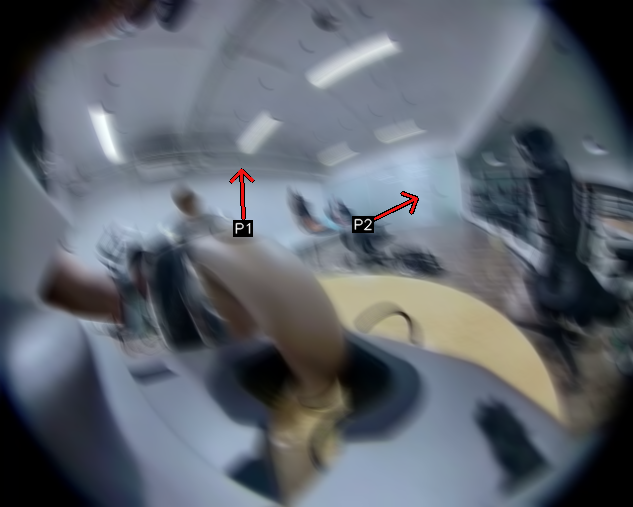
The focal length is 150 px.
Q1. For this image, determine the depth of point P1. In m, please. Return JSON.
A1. {"answer_m": 3.92}

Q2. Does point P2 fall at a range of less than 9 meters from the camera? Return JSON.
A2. {"answer": true}

